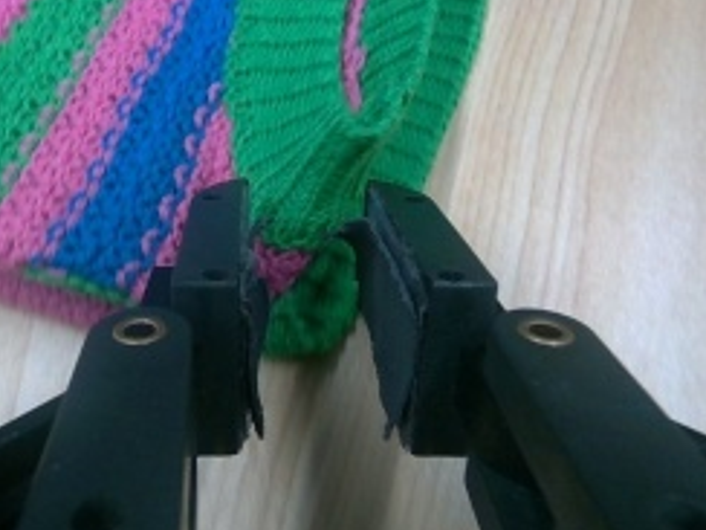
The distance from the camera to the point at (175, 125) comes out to 111 mm.
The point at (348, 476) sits 103 mm from the camera.
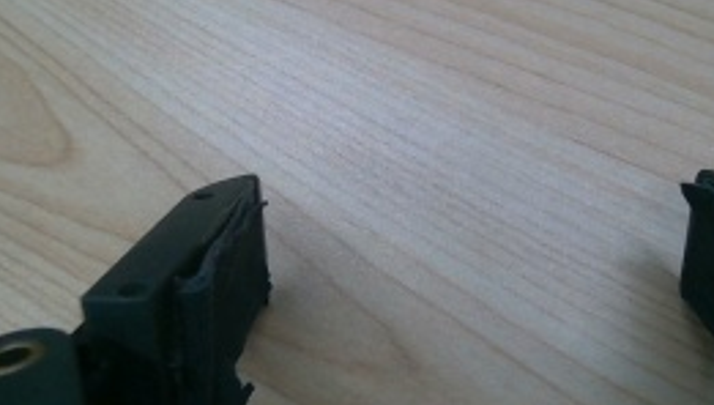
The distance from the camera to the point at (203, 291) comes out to 73 mm.
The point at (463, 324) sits 126 mm from the camera.
